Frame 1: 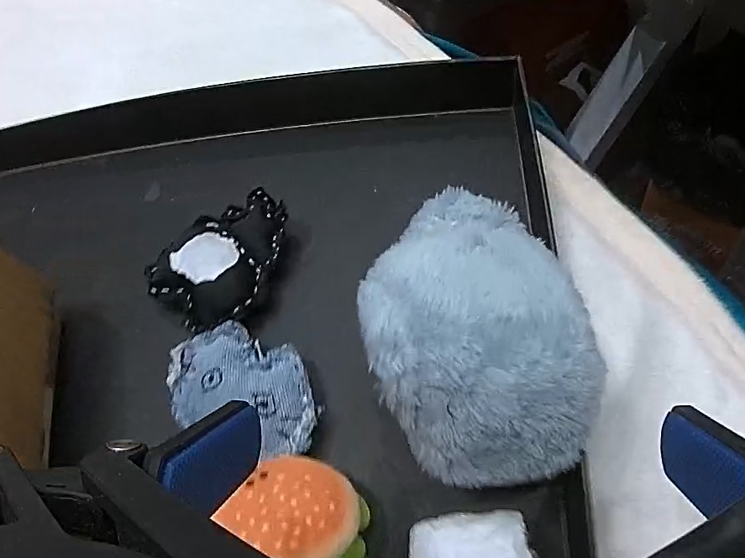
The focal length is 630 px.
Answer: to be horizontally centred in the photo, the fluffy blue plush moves left.
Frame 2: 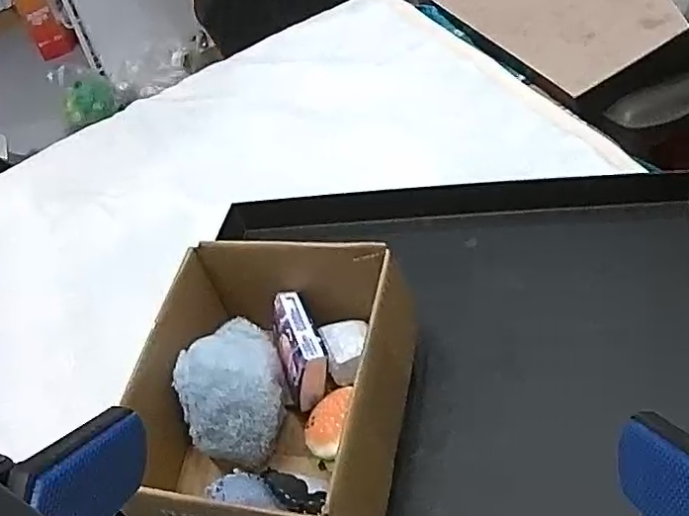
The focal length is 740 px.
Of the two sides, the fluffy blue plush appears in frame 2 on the left.
